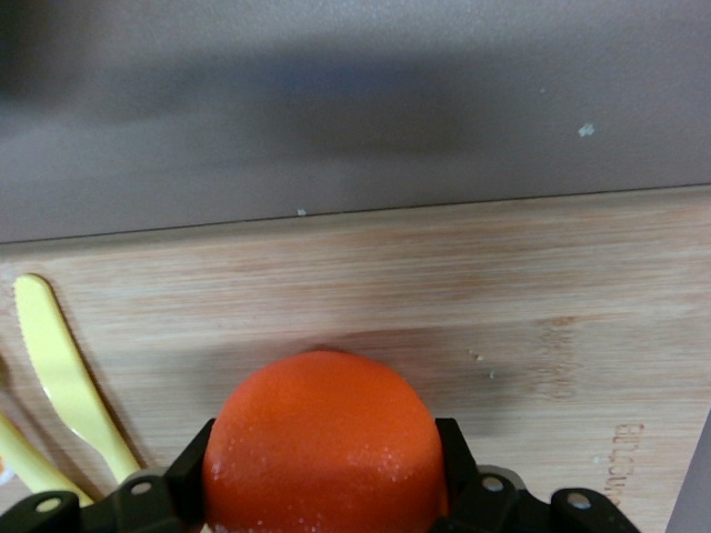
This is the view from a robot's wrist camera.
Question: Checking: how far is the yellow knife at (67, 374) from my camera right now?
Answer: 15.8 cm

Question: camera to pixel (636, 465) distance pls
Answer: 16.5 cm

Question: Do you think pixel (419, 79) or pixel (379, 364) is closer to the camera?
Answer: pixel (419, 79)

